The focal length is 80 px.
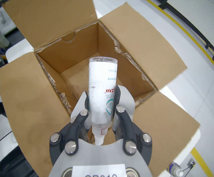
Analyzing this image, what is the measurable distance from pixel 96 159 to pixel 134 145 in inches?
1.16

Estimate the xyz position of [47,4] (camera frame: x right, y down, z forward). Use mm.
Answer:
(-144, -211, 179)

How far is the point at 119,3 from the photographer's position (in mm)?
1407

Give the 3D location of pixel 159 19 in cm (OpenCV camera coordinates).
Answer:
(106.2, -130.8, 141.8)

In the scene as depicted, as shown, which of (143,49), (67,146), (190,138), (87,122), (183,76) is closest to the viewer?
(67,146)

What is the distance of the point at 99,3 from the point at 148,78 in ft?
6.231

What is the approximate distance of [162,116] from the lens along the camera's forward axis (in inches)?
7.64

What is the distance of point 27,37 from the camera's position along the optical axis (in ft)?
0.646

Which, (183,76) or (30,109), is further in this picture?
(183,76)

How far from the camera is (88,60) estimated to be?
395 mm

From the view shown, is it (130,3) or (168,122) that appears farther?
(130,3)

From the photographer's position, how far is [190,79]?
3.892 feet

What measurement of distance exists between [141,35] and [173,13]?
7.217 ft

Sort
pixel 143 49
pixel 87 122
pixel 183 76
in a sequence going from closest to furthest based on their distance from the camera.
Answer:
1. pixel 87 122
2. pixel 143 49
3. pixel 183 76

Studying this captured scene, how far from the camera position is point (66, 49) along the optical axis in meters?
0.277

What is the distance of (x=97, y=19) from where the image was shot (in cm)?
26.1

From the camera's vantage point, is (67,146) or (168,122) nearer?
(67,146)

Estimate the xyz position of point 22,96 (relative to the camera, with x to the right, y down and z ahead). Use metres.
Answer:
(-0.202, 0.021, 0.191)

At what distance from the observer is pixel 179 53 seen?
128.1 cm

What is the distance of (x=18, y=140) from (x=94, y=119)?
200 millimetres

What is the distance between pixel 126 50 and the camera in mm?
242

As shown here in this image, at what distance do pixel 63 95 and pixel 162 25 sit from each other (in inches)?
80.84

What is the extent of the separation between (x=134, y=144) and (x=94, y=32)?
0.339m
